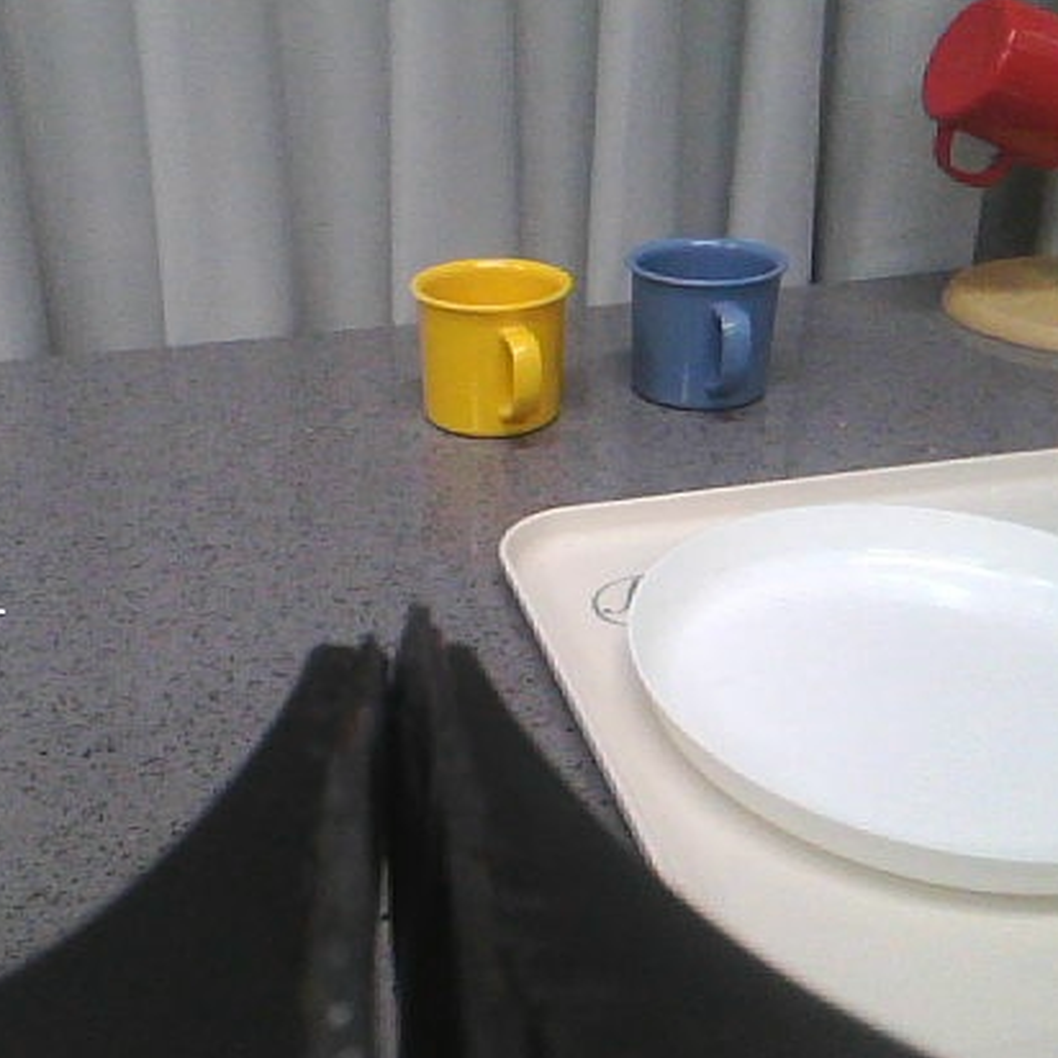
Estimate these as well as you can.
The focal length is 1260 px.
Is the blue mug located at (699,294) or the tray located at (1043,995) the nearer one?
The tray.
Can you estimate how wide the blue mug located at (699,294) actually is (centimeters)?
~6.5 cm.
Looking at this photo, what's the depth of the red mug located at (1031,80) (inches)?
~24.3 in.
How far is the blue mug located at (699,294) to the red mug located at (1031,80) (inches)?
~8.0 in.
